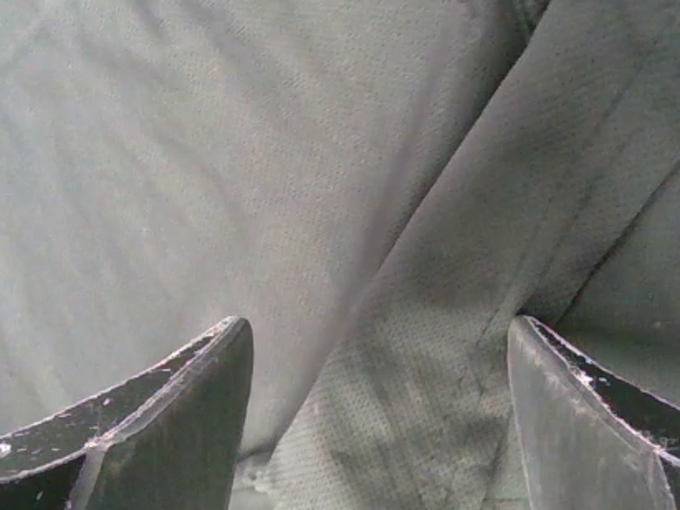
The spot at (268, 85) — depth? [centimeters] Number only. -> 17.3
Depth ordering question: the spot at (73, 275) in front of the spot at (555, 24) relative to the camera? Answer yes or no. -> No
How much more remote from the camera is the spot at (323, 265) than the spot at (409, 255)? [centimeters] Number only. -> 2.8
